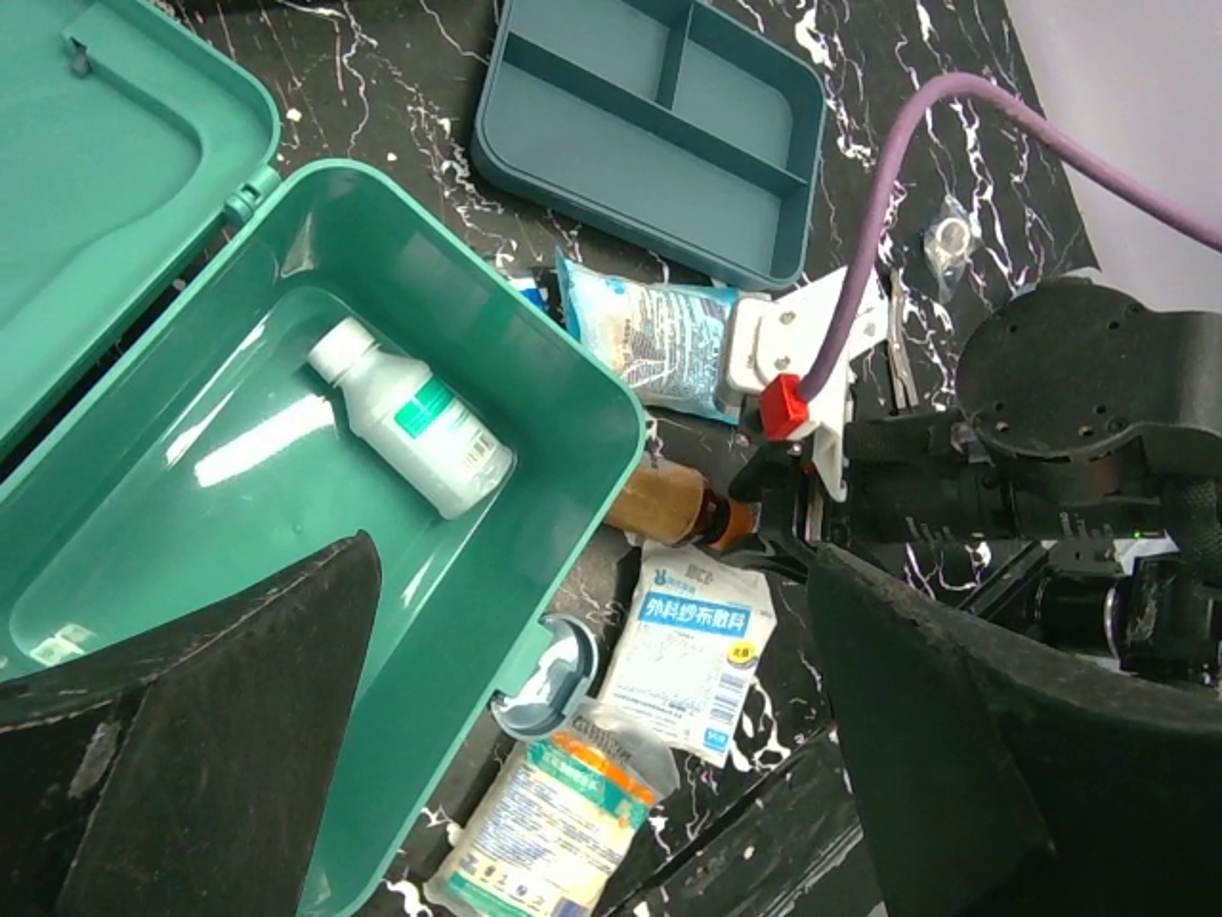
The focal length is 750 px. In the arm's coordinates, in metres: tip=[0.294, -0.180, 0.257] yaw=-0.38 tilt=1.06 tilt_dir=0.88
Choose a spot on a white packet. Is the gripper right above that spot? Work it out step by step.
White packet: at (701, 619)
Going straight down, the gripper lands at: (362, 550)
Gap right in the picture: about 0.183 m
Gap up in the picture: about -0.039 m
Picture right, in the arm's axes = (cos(yaw), sin(yaw)) = (cos(-0.38), sin(-0.38)) = (0.929, -0.371)
Picture up, in the arm's axes = (-sin(yaw), cos(yaw)) = (0.371, 0.929)
Move = gap right * picture right + gap up * picture up = 0.183 * (0.929, -0.371) + (-0.039) * (0.371, 0.929) = (0.156, -0.104) m
Goal = tip + move = (0.294, -0.180) + (0.156, -0.104) = (0.450, -0.284) m
Length of the move = sqrt(0.156^2 + (-0.104)^2) = 0.187 m
Lined up (within 0.02 m)? 0.187 >= 0.02, so no
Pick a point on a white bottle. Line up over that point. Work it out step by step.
White bottle: at (405, 411)
Going straight down, the gripper lands at: (362, 550)
Gap right in the picture: about 0.008 m
Gap up in the picture: about 0.061 m
Picture right, in the arm's axes = (cos(yaw), sin(yaw)) = (cos(-0.38), sin(-0.38)) = (0.929, -0.371)
Picture up, in the arm's axes = (-sin(yaw), cos(yaw)) = (0.371, 0.929)
Move = gap right * picture right + gap up * picture up = 0.008 * (0.929, -0.371) + 0.061 * (0.371, 0.929) = (0.030, 0.054) m
Goal = tip + move = (0.294, -0.180) + (0.030, 0.054) = (0.324, -0.126) m
Length of the move = sqrt(0.030^2 + 0.054^2) = 0.062 m
Lined up already (within 0.02 m)? 0.062 >= 0.02, so no
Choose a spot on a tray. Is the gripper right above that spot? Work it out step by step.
Tray: at (652, 119)
Going straight down, the gripper lands at: (362, 550)
Gap right in the picture: about 0.152 m
Gap up in the picture: about 0.252 m
Picture right, in the arm's axes = (cos(yaw), sin(yaw)) = (cos(-0.38), sin(-0.38)) = (0.929, -0.371)
Picture up, in the arm's axes = (-sin(yaw), cos(yaw)) = (0.371, 0.929)
Move = gap right * picture right + gap up * picture up = 0.152 * (0.929, -0.371) + 0.252 * (0.371, 0.929) = (0.235, 0.178) m
Goal = tip + move = (0.294, -0.180) + (0.235, 0.178) = (0.529, -0.002) m
Length of the move = sqrt(0.235^2 + 0.178^2) = 0.295 m
Lined up (within 0.02 m)? 0.295 >= 0.02, so no
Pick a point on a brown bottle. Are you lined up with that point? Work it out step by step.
Brown bottle: at (669, 505)
Going straight down, the gripper lands at: (362, 550)
Gap right in the picture: about 0.146 m
Gap up in the picture: about 0.024 m
Picture right, in the arm's axes = (cos(yaw), sin(yaw)) = (cos(-0.38), sin(-0.38)) = (0.929, -0.371)
Picture up, in the arm's axes = (-sin(yaw), cos(yaw)) = (0.371, 0.929)
Move = gap right * picture right + gap up * picture up = 0.146 * (0.929, -0.371) + 0.024 * (0.371, 0.929) = (0.145, -0.032) m
Goal = tip + move = (0.294, -0.180) + (0.145, -0.032) = (0.439, -0.212) m
Length of the move = sqrt(0.145^2 + (-0.032)^2) = 0.148 m
Lined up (within 0.02 m)? 0.148 >= 0.02, so no
